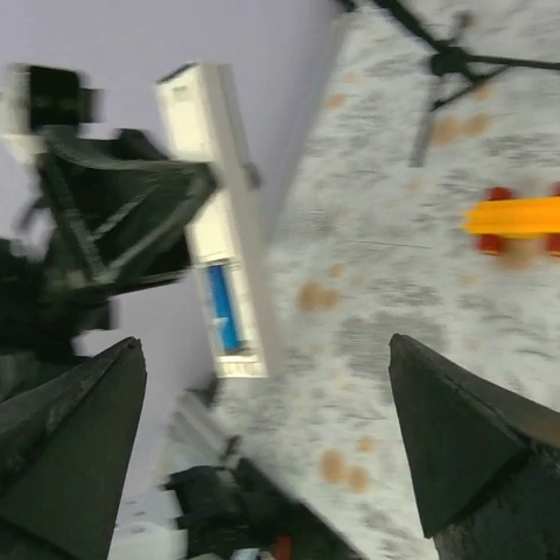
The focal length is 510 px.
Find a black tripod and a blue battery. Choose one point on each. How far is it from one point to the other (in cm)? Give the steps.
Black tripod: at (452, 61), depth ≈ 51.2 cm
Blue battery: at (225, 321), depth ≈ 24.9 cm
Offset in the image plane ≈ 32.3 cm
Depth offset = 51.2 − 24.9 = 26.3 cm
Total distance = √(offset in the image plane² + depth offset²) = √(32.3² + 26.3²) = 41.7 cm
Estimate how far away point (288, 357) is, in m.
0.684
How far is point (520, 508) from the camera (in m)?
0.072
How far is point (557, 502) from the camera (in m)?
0.063
